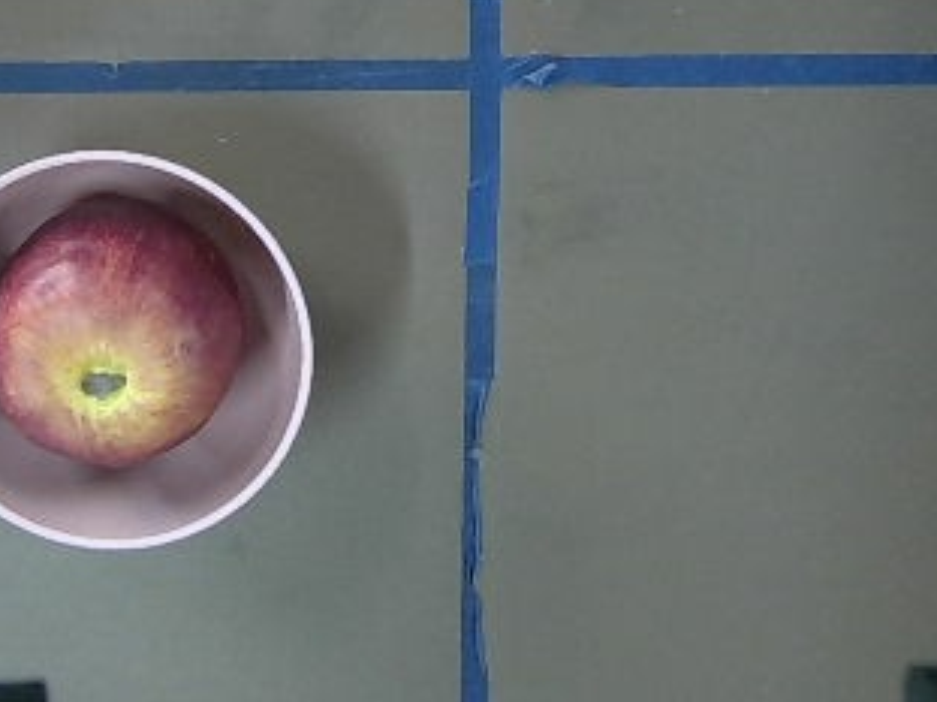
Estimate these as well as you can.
If you swept your gaze across the photo from one side edge to the other, which edge, right or left, should you start from to reach the apple as late as possible?
right

To hide the apple, which half of the photo should you cover, the right or left?
left

